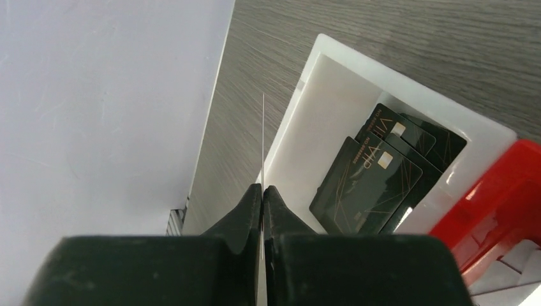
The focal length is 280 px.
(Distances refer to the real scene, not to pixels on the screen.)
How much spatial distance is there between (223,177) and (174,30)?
0.939 ft

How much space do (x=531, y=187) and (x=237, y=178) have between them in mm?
363

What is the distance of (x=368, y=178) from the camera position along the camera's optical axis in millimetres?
216

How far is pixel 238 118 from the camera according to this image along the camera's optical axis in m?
0.424

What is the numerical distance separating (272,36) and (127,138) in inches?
15.39

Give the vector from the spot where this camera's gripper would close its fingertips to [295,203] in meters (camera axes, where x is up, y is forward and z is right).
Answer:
(-0.027, 0.117, 0.030)

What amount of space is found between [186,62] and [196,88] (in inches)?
2.29

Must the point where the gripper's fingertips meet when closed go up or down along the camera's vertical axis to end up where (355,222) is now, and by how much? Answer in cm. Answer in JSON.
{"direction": "down", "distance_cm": 3.5}

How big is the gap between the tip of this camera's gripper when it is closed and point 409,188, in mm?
108

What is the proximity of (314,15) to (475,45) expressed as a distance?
16.2 cm

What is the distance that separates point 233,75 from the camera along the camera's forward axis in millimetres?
442

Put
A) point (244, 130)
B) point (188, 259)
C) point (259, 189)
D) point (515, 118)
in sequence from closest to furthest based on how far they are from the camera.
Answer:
1. point (188, 259)
2. point (259, 189)
3. point (515, 118)
4. point (244, 130)

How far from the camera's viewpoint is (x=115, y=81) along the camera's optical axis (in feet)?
1.657

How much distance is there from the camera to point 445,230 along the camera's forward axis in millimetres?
110

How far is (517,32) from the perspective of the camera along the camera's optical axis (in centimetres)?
15.2

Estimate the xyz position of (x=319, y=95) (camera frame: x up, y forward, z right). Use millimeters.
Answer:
(43, 192, 37)

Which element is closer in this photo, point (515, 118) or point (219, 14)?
point (515, 118)

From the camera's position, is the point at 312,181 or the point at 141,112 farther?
the point at 141,112

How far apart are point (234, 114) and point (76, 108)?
0.301 meters

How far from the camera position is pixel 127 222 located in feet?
2.263

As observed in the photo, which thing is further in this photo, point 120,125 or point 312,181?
point 120,125

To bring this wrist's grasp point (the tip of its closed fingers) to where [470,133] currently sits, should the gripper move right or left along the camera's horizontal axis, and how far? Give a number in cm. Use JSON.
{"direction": "right", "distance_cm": 8.0}

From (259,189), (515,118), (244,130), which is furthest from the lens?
(244,130)

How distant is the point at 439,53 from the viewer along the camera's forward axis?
0.185 meters

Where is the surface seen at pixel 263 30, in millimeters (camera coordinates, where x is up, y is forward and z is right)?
(170, 370, -5)

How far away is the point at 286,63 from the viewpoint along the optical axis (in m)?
0.326

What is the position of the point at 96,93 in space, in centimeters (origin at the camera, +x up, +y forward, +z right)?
(11.5, 50.0, -31.1)
